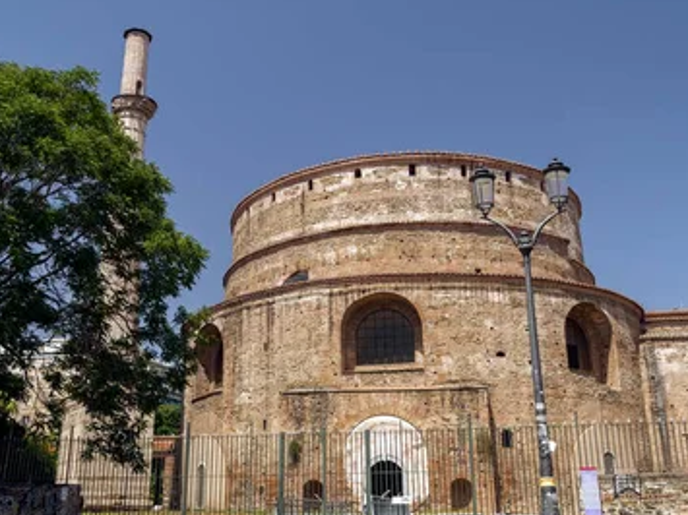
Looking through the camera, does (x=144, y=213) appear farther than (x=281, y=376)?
No

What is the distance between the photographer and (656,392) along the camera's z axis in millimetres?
29837

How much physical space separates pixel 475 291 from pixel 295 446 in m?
8.46

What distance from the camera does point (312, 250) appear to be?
1148 inches

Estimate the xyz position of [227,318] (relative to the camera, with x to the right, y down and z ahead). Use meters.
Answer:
(-4.56, 2.40, 28.77)

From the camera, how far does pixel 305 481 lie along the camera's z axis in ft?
72.6

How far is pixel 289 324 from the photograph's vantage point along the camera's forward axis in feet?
86.8

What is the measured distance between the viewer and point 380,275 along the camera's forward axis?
25997 millimetres

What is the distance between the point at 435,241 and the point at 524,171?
5679 mm

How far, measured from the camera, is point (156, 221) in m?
18.9

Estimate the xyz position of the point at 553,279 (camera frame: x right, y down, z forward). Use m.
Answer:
(7.59, 0.81, 26.74)

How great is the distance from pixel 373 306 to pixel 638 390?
11478mm

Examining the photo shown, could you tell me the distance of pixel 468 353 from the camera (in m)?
25.2

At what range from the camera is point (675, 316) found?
1224 inches

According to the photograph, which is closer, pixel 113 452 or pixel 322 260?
pixel 113 452

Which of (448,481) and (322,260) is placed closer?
(448,481)

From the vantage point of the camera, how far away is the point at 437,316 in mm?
25672

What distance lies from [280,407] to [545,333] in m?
9.65

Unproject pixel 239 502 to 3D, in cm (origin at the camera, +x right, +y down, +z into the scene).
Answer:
(-332, 777, 2328)

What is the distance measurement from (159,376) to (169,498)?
35.6ft

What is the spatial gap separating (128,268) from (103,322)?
5.21ft
